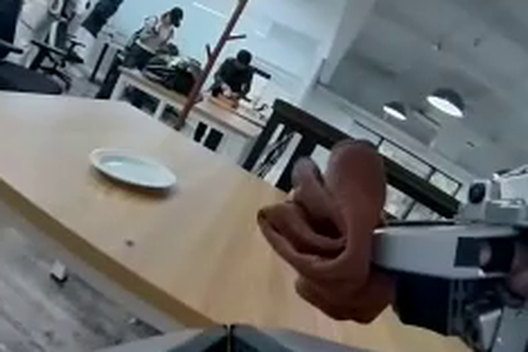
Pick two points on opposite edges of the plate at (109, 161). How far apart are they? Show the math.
Physical size ≈ 15.6 cm
Edges: (90, 157), (174, 182)
Apparent size = √((174 - 90)² + (182 - 157)²) = 88 px
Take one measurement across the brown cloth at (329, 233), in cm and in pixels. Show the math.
Physical size ≈ 5.8 cm
Edges: (268, 238), (372, 231)
Apparent size = √((372 - 268)² + (238 - 231)²) = 104 px
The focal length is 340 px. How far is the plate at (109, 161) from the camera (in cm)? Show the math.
Depth = focal length · physical size / apparent size = 340 · 15.6 / 88 = 60.3 cm
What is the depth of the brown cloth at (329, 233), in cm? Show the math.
Depth = focal length · physical size / apparent size = 340 · 5.8 / 104 = 19.0 cm
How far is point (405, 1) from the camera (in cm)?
420.4
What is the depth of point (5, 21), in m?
1.700
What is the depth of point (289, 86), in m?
5.533
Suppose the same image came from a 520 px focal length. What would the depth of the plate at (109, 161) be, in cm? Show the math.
Depth = focal length · physical size / apparent size = 520 · 15.6 / 88 = 92.2 cm
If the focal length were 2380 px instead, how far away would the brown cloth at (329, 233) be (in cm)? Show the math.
Depth = focal length · physical size / apparent size = 2380 · 5.8 / 104 = 132.7 cm
